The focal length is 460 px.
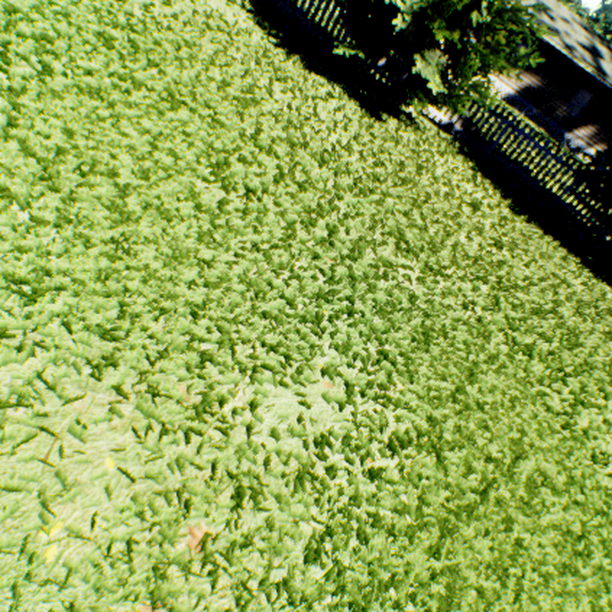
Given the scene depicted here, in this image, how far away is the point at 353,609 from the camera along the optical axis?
2.38 m

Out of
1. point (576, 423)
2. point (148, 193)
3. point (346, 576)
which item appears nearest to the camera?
point (346, 576)

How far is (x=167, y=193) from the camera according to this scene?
166 inches

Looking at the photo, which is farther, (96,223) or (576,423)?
(576,423)

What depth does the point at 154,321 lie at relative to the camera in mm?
3169

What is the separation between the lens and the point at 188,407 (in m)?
2.84

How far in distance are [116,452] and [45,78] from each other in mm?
3838

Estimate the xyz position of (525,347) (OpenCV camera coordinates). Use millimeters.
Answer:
(2747, 524, 5523)

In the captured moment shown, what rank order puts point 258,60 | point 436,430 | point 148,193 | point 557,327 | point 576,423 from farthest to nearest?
1. point 258,60
2. point 557,327
3. point 576,423
4. point 148,193
5. point 436,430

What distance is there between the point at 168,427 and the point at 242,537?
0.71 meters

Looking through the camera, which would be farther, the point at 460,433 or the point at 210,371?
the point at 460,433

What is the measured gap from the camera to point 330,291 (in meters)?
4.31

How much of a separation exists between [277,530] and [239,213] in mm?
3043

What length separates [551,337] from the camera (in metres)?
6.13

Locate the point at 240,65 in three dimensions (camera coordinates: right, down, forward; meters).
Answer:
(-1.02, -3.89, 7.65)

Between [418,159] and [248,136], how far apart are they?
4.52 meters

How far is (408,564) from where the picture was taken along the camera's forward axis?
269 cm

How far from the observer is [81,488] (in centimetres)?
224

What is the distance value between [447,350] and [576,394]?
1.92 metres

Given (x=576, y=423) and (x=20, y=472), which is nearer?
(x=20, y=472)

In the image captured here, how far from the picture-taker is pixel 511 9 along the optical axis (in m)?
8.18

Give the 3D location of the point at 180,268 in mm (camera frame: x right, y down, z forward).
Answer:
(-927, -281, 3582)

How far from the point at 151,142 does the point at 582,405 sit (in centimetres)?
549
